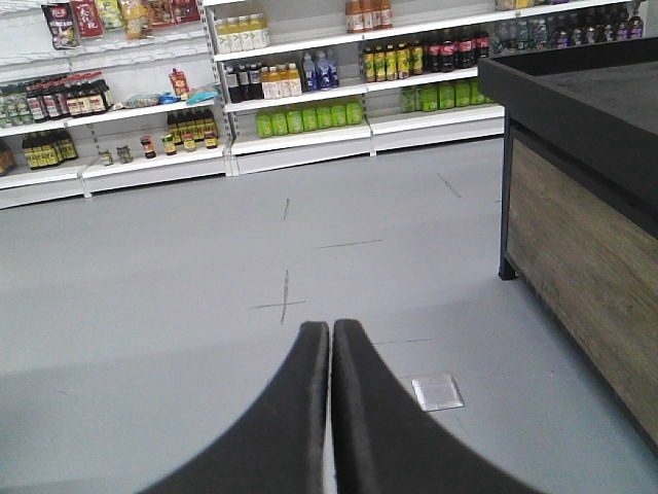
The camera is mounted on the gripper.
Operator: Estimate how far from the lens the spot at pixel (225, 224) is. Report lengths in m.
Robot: 2.624 m.
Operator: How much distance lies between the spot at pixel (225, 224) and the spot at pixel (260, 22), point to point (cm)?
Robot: 125.8 cm.
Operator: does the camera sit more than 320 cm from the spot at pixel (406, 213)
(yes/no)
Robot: No.
